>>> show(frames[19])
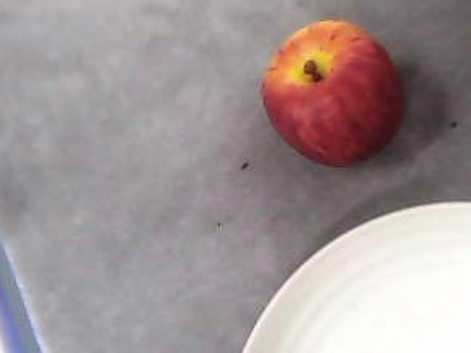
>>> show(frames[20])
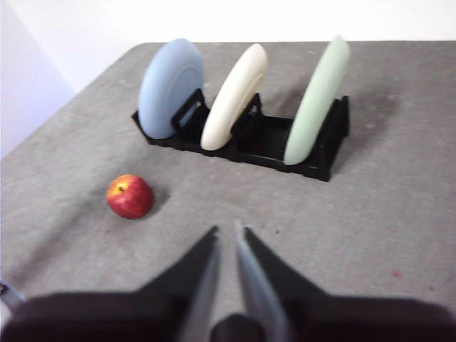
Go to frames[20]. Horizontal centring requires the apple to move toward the right.
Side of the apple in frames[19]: right.
